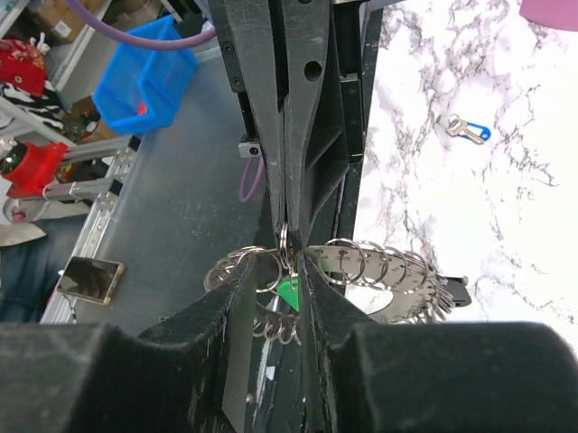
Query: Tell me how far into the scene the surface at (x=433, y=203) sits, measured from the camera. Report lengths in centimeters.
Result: About 44.1 cm.
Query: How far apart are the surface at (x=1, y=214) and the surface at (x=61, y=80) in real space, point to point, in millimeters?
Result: About 811 mm apart.
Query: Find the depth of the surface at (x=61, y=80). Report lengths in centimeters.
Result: About 182.9 cm.
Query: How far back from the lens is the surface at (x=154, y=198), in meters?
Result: Its depth is about 0.700 m.
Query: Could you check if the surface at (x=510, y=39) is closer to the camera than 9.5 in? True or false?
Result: False
